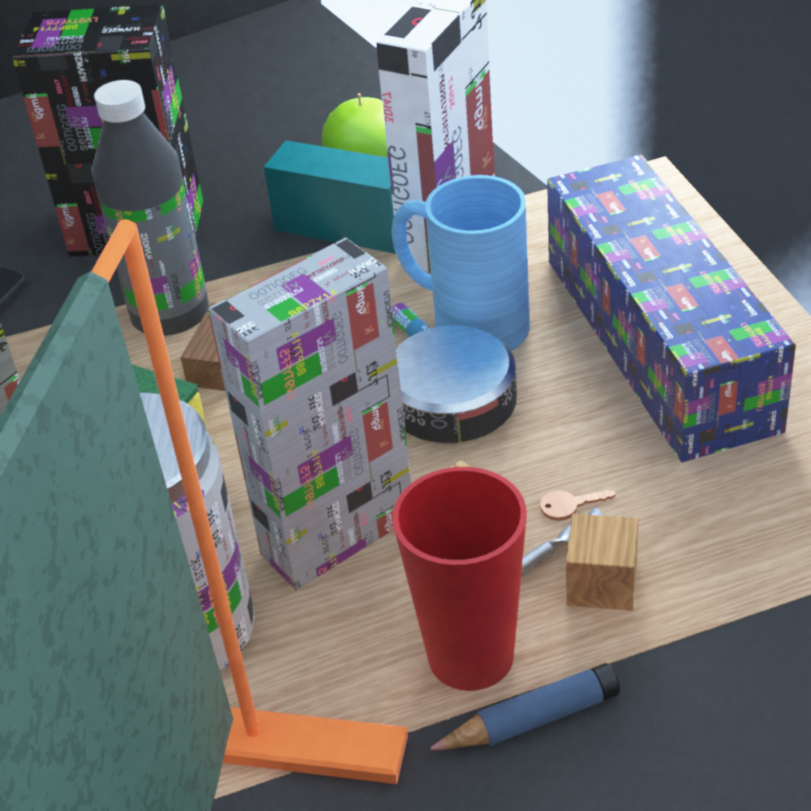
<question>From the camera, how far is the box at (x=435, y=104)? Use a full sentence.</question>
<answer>The distance from the camera to the box at (x=435, y=104) is 1010 mm.</answer>
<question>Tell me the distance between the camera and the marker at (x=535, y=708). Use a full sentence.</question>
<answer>The distance from the camera to the marker at (x=535, y=708) comes out to 793 mm.</answer>
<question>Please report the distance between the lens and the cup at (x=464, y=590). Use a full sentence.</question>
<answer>The depth of the cup at (x=464, y=590) is 756 mm.</answer>
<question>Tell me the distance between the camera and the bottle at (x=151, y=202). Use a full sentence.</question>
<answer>From where the picture was taken, the bottle at (x=151, y=202) is about 1000 mm away.</answer>
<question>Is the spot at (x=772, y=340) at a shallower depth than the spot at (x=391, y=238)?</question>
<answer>Yes</answer>
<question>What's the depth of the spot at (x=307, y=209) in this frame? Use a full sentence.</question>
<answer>From where the picture was taken, the spot at (x=307, y=209) is about 1130 mm away.</answer>
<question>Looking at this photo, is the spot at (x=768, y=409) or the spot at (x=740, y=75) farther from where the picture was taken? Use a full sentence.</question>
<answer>Of the pair the spot at (x=768, y=409) and the spot at (x=740, y=75), the one farther out is the spot at (x=740, y=75).</answer>
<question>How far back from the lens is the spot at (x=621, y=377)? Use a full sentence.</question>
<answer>From the lens, the spot at (x=621, y=377) is about 1003 mm away.</answer>
